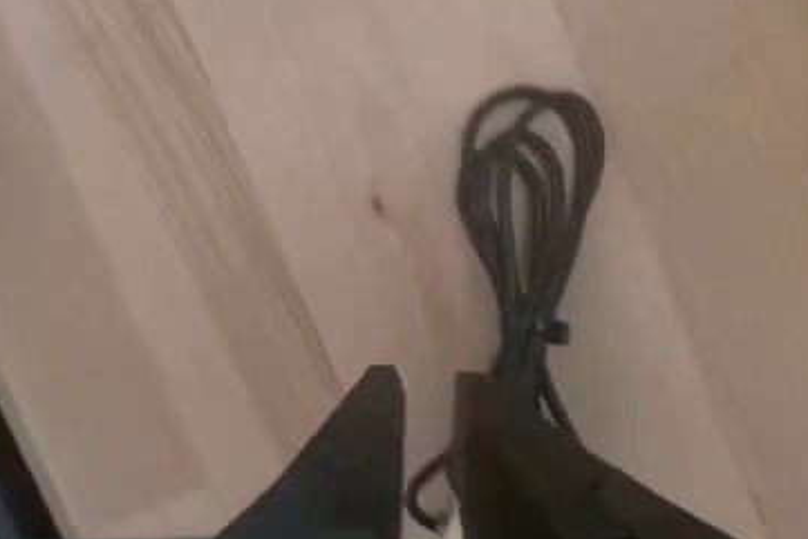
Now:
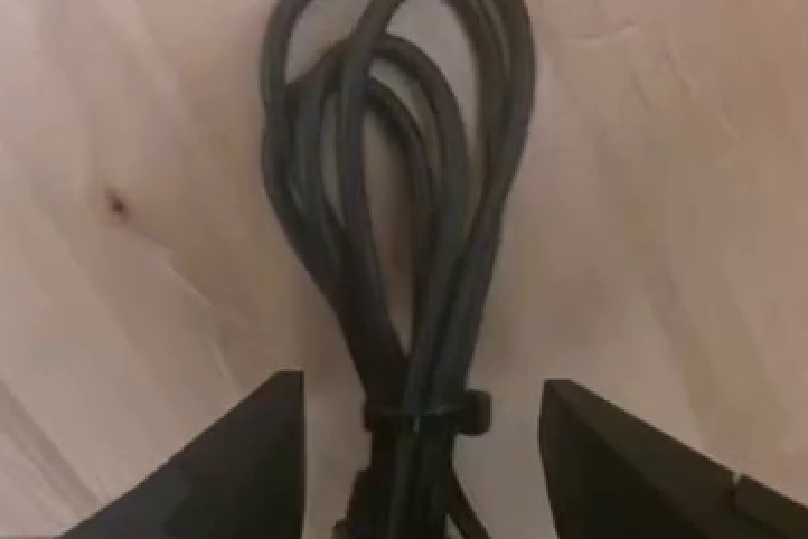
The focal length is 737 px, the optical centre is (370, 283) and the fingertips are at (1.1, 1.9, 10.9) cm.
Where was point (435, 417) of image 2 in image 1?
[537, 331]
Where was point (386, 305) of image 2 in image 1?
[516, 269]
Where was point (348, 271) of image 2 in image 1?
[497, 253]
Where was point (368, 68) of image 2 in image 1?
[516, 147]
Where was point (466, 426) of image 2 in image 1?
[553, 339]
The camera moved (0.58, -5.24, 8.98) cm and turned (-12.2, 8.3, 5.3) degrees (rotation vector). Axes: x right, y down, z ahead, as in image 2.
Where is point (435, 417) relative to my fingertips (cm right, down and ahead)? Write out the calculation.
Match in image 1: (537, 331)
Lens distortion: small
Without the rotation = (537, 331) rotated by (12.2, -8.3, -5.3) degrees = (425, 163)
Disparity in y = 163 - 417 = -254 px
Pixels from centre = 163 - 283 = -120 px
Depth = (focal length · move down - pixels from centre · move ahead) / disparity = (737 · (-5.24) - (-120) · 8.98) / (-254) = (-3861.88 - (-1077.6)) / (-254) = -2784.28 / (-254) = 11.0 cm
Right of the camera = (x - centre x) · depth / focal length = (435 - 370) · 11.0 / 737 = 1.0 cm
Down from the camera = (y - centre y) · depth / focal length = (417 - 283) · 11.0 / 737 = 2.0 cm
From the fingertips = (right, down, depth) - fingertips = (1.0, 2.0, 11.0) - (1.1, 1.9, 10.9) = (-0.1, 0.1, 0.1) cm
Between the fingers? yes
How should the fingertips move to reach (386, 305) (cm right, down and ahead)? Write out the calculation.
Match in image 1: (516, 269)
Lens distortion: small
Without the rotation = (516, 269) rotated by (12.2, -8.3, -5.3) degrees = (400, 102)
Disparity in y = 102 - 305 = -203 px
Pixels from centre = 102 - 283 = -181 px
Depth = (focal length · move down - pixels from centre · move ahead) / disparity = (737 · (-5.24) - (-181) · 8.98) / (-203) = (-3861.88 - (-1625.38)) / (-203) = -2236.5 / (-203) = 11.0 cm
Right of the camera = (x - centre x) · depth / focal length = (386 - 370) · 11.0 / 737 = 0.2 cm
Down from the camera = (y - centre y) · depth / focal length = (305 - 283) · 11.0 / 737 = 0.3 cm
From the fingertips = (right, down, depth) - fingertips = (0.2, 0.3, 11.0) - (1.1, 1.9, 10.9) = (-0.9, -1.6, 0.1) cm
Between the fingers? maybe
